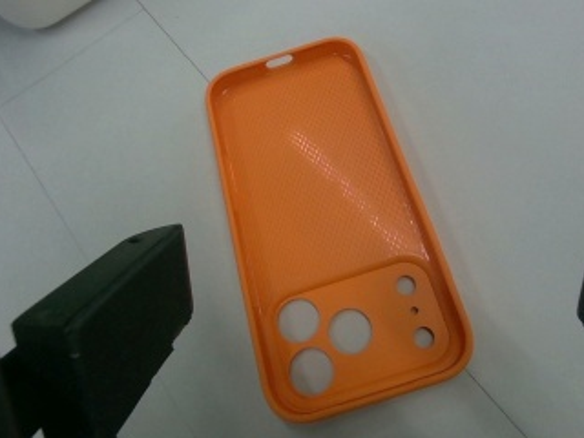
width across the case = 0.08 m
